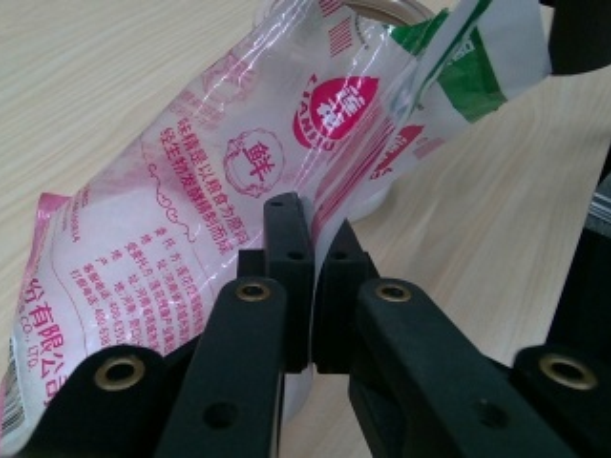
Query: So which is further, the point at (29, 231) or the point at (424, 306)?
Result: The point at (29, 231).
Query: How far does the point at (468, 216) sit from the point at (273, 105)? I need it in inches.
Result: 6.2 inches.
Query: What distance is there between the point at (379, 334) and the point at (163, 58)? I need it in inches.
Result: 12.2 inches.
Query: Next, the distance between the point at (29, 231) and the point at (424, 306). I need it in inches.
Result: 8.2 inches.
Query: What's the depth of the point at (379, 334) in this frame? I need it in inches.
Result: 2.6 inches.
Query: Which is further into the scene, the point at (468, 216) or the point at (273, 105)?
Result: The point at (468, 216).
Query: Find the distance between the point at (6, 56) and the camera. I need it in inches.
Result: 11.6 inches.
Query: depth of the point at (163, 58)
I need it in inches.
Result: 12.2 inches.
